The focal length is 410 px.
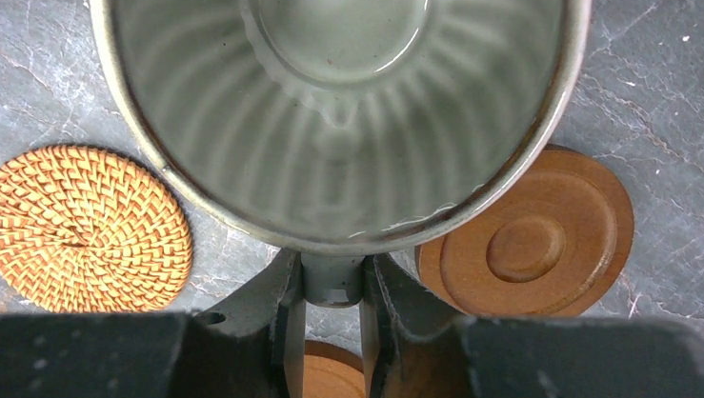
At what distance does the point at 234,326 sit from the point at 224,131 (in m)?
0.054

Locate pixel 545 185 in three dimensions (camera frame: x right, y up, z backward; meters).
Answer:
(0.092, 0.007, -0.198)

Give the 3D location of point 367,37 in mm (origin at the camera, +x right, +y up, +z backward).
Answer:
(5, 55, -138)

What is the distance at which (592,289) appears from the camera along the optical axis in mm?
223

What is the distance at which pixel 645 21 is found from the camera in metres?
0.181

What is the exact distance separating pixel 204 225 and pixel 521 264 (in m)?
0.165

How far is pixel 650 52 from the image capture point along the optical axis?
7.32 inches

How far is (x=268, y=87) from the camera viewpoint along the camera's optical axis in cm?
12.4

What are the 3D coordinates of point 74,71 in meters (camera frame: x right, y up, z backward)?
(-0.119, 0.055, -0.170)

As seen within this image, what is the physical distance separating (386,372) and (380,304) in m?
0.014

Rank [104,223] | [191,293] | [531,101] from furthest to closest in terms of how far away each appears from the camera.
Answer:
[191,293]
[104,223]
[531,101]

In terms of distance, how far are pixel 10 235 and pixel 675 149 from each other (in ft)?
1.074

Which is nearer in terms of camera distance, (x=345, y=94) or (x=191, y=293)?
(x=345, y=94)

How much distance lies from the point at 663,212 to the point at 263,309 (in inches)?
9.04

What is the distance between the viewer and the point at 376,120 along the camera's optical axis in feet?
0.433

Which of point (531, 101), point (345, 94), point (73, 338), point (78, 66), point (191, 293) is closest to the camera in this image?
point (73, 338)

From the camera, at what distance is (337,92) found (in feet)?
0.455

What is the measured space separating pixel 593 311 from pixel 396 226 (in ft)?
0.659

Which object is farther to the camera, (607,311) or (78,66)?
(607,311)

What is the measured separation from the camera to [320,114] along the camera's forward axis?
0.133 meters

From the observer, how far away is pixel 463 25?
121 millimetres

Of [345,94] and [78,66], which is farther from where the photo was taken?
[78,66]

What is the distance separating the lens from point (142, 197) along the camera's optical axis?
19.0cm
